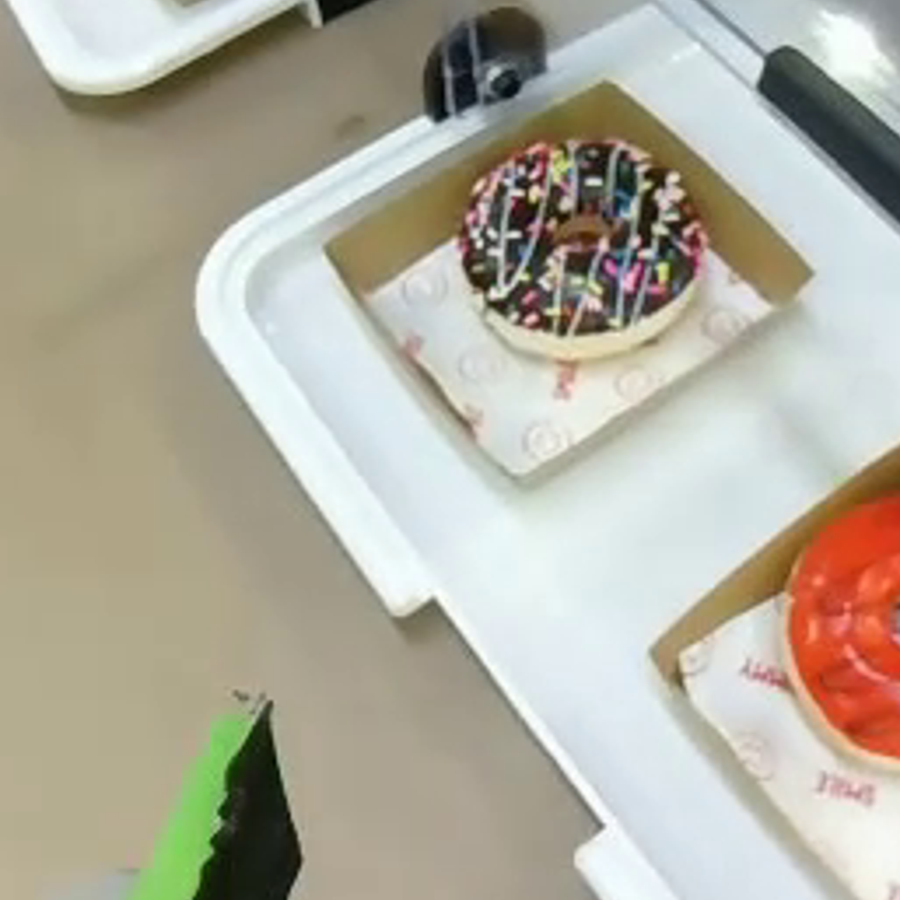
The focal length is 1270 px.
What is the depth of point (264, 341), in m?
0.472
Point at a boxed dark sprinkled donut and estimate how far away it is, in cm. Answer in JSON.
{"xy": [684, 267], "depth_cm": 47.0}
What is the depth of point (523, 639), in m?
0.430
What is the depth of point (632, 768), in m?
0.408
